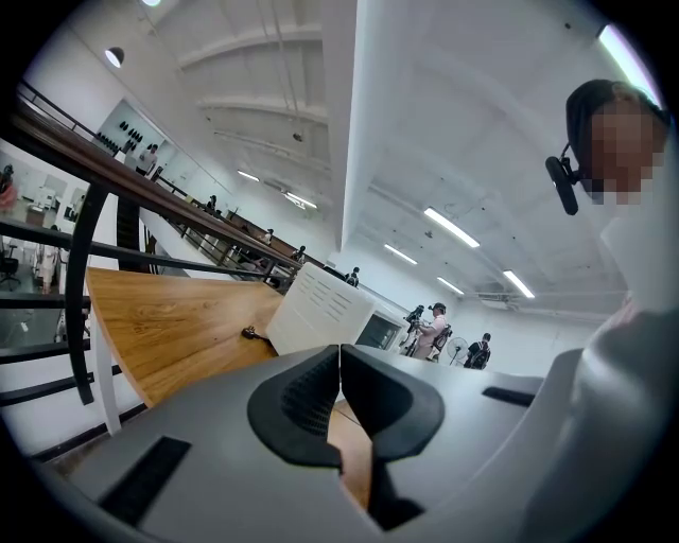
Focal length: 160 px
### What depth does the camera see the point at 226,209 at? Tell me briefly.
Looks like 4.94 m.

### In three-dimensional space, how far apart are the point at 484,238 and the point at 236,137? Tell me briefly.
roughly 7.35 m

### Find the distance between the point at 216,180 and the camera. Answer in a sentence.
Its depth is about 4.50 m.

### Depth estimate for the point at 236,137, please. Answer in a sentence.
The depth is 3.56 m.

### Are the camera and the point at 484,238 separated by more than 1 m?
Yes.

